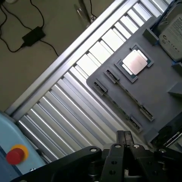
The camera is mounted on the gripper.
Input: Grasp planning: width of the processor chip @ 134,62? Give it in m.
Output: About 0.05 metres across.
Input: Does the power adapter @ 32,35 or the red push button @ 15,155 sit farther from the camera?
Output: The power adapter.
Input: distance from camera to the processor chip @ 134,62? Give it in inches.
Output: 12 inches, roughly.
